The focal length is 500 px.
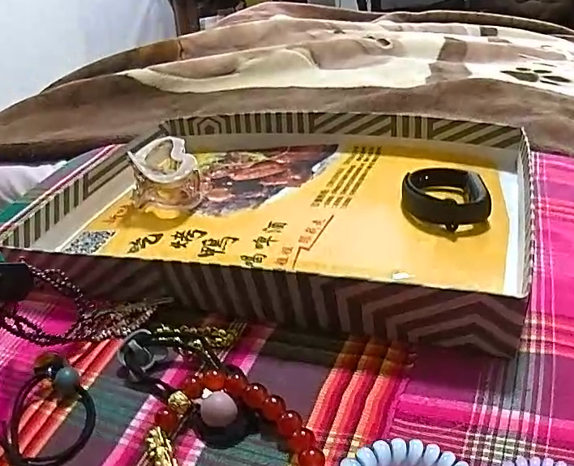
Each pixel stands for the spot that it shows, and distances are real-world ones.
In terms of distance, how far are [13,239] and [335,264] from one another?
0.738 feet

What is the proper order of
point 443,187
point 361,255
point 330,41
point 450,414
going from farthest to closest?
point 330,41, point 443,187, point 361,255, point 450,414

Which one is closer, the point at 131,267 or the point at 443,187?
the point at 131,267

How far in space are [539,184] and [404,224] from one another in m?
0.131

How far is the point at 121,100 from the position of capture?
79.9cm

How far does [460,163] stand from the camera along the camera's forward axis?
1.253 feet

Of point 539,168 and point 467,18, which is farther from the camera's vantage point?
point 467,18

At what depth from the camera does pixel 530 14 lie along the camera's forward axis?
1.839 metres

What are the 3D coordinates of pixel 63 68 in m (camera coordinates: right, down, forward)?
(-0.854, -0.683, 1.737)

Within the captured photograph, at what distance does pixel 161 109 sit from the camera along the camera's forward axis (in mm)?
771

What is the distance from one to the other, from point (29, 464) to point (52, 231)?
210 mm

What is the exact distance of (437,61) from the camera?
3.122ft

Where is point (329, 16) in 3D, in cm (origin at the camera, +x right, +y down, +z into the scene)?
(13.4, -80.9, 171.7)

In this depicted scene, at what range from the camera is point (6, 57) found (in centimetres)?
146.9

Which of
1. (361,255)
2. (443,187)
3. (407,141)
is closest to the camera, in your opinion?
(361,255)

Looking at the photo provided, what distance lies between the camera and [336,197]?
34.4cm

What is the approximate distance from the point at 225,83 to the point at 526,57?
26.55 inches

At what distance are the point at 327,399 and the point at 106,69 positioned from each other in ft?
3.120

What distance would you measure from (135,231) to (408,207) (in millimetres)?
187

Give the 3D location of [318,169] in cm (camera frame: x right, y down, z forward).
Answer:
(2.4, -5.0, 39.1)

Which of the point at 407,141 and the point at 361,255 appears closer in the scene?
the point at 361,255

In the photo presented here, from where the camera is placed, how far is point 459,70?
2.884 ft

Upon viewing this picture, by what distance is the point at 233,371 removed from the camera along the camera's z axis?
0.707ft
